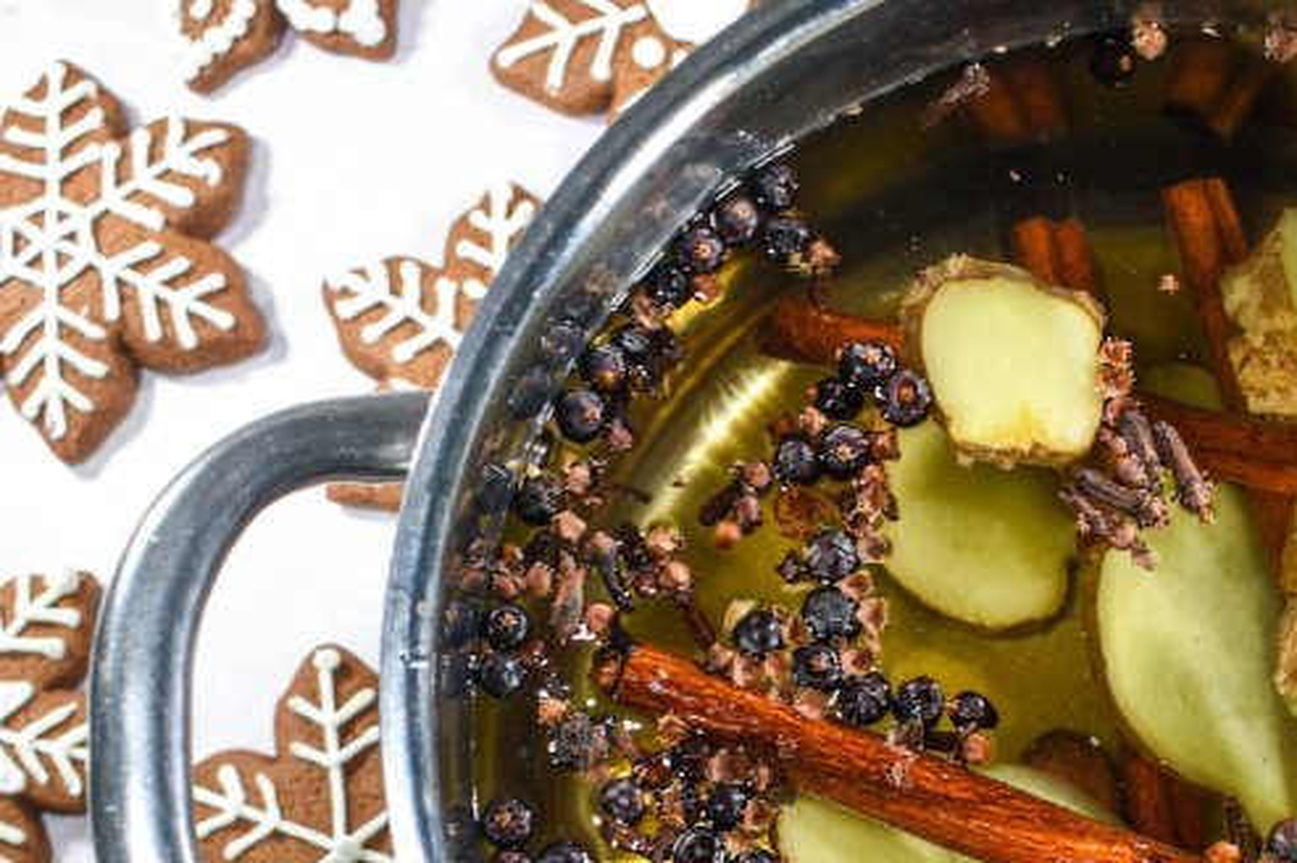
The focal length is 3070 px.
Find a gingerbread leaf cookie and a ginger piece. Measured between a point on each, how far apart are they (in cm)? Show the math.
Gingerbread leaf cookie: at (314, 851), depth ≈ 43.2 cm
Ginger piece: at (1008, 361), depth ≈ 37.0 cm
Difference in the image plane ≈ 11.0 cm
Depth difference = 43.2 - 37.0 = 6.2 cm
Total distance = √(difference in the image plane² + depth difference²) = √(11.0² + 6.2²) = 12.6 cm
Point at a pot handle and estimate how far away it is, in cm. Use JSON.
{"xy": [164, 777], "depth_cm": 34.8}
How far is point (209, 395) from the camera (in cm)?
44.6
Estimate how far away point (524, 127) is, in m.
0.442
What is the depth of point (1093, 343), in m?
0.372
